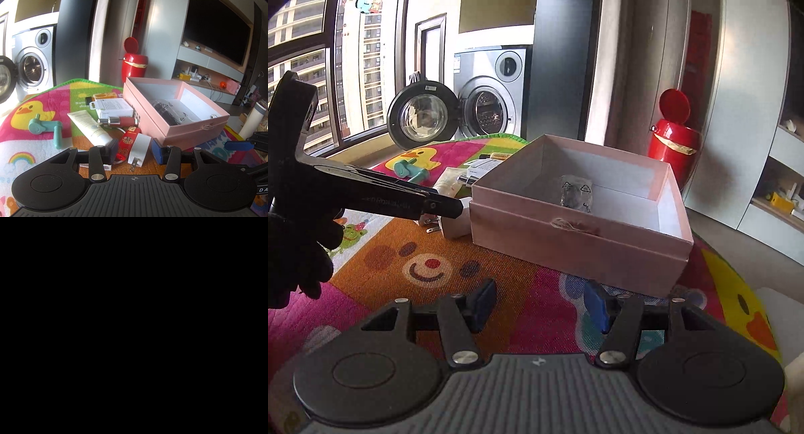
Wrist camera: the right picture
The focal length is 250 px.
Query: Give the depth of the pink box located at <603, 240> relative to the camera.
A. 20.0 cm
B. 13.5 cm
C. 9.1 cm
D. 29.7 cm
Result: A
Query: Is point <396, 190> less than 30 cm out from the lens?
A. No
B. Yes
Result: B
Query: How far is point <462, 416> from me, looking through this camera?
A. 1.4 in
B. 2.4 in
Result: A
